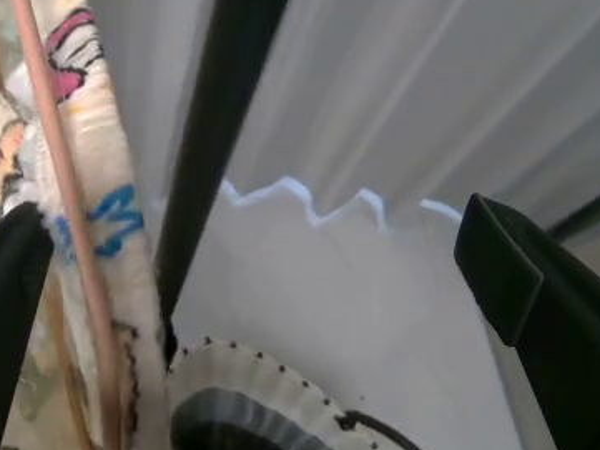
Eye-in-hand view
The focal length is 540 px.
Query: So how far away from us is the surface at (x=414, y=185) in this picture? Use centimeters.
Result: It's 144.2 centimeters away.
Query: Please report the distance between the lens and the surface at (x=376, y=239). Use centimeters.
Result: The surface at (x=376, y=239) sits about 142.0 centimeters away.
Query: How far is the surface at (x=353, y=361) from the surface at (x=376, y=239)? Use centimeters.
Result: It comes to 32.4 centimeters.
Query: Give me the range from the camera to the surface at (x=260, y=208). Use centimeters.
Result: 133.2 centimeters, roughly.
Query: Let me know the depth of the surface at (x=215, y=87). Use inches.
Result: The depth is 8.3 inches.
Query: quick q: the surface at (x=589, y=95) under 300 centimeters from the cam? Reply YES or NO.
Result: YES
